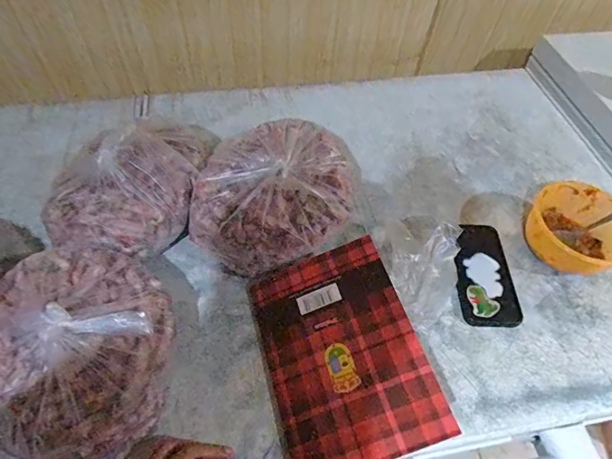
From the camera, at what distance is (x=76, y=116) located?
2.312ft

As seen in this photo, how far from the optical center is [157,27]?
2.218ft

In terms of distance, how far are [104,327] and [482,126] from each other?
0.701m

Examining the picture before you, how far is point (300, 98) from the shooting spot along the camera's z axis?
76.9cm

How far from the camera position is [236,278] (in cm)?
54.5

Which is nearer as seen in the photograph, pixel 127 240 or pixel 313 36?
pixel 127 240

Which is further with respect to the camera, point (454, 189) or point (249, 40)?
point (249, 40)

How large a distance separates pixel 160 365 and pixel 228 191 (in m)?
0.222

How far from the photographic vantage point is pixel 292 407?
0.452 meters

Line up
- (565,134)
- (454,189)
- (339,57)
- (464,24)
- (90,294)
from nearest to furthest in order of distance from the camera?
1. (90,294)
2. (454,189)
3. (565,134)
4. (339,57)
5. (464,24)

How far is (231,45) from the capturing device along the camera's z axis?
2.539ft

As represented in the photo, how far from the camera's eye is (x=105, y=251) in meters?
0.494

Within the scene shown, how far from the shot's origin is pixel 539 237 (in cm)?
54.5

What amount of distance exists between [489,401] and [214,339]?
0.344 m

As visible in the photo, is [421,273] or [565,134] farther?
[565,134]

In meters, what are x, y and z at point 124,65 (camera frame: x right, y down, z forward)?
(-0.315, -0.285, 0.690)

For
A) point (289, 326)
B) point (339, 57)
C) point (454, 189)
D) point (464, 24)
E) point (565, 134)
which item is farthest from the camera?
point (464, 24)

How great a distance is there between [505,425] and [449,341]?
109mm

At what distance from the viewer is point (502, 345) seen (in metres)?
0.515

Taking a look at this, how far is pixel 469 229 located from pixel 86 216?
0.523 m

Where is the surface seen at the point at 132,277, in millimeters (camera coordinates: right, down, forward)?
(-206, 58, 473)

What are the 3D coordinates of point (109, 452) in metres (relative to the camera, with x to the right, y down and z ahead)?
(-0.198, 0.225, 0.402)

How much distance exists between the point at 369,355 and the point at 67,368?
0.317 meters
